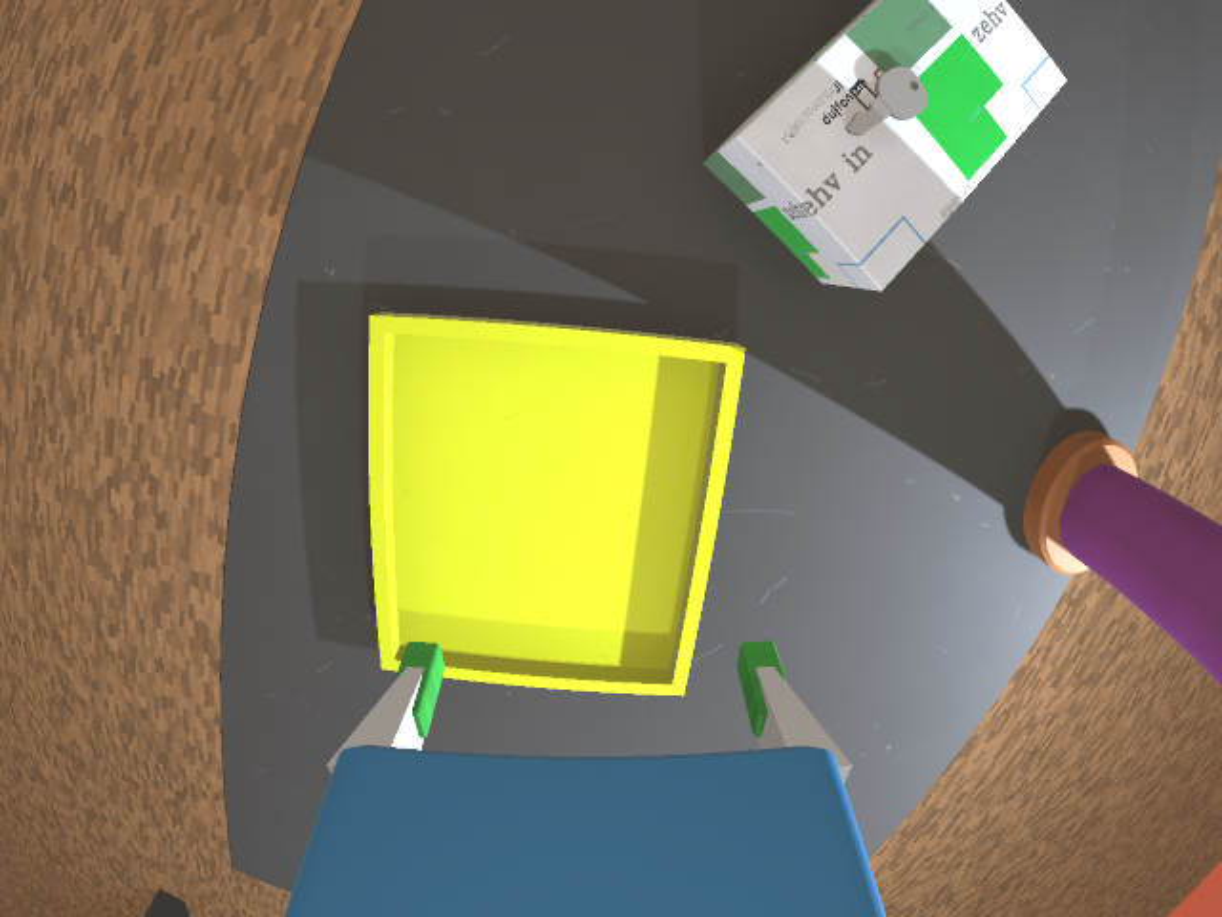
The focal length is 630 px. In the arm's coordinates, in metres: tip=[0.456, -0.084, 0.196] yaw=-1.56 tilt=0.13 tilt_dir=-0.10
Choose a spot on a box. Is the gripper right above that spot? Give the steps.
Box: pixel (894, 165)
Spot straight below the gripper: (589, 446)
Gap right in the image ≈ 0.114 m
Gap up in the image ≈ 0.130 m
Image right, in the arm's axes = (cos(yaw), sin(yaw)) = (cos(-1.56), sin(-1.56)) = (0.011, -1.000)
Image up, in the arm's axes = (-sin(yaw), cos(yaw)) = (1.000, 0.011)
Move = gap right × image right + gap up × image up = 0.114 × (0.011, -1.000) + 0.130 × (1.000, 0.011) = (0.131, -0.113) m
New position = tip + move = (0.456, -0.084) + (0.131, -0.113) = (0.587, -0.197) m
Length of the move = √(0.131² + (-0.113)²) = 0.173 m
Lined up (within 0.02 m)? 0.173 ≥ 0.02, so no
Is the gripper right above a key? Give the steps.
Key: pixel (892, 100)
Spot straight below the gripper: (589, 446)
Gap right in the image ≈ 0.113 m
Gap up in the image ≈ 0.154 m
Image right, in the arm's axes = (cos(yaw), sin(yaw)) = (cos(-1.56), sin(-1.56)) = (0.011, -1.000)
Image up, in the arm's axes = (-sin(yaw), cos(yaw)) = (1.000, 0.011)
Move = gap right × image right + gap up × image up = 0.113 × (0.011, -1.000) + 0.154 × (1.000, 0.011) = (0.155, -0.111) m
New position = tip + move = (0.456, -0.084) + (0.155, -0.111) = (0.611, -0.195) m
Length of the move = √(0.155² + (-0.111)²) = 0.191 m
Lined up (within 0.02 m)? 0.191 ≥ 0.02, so no
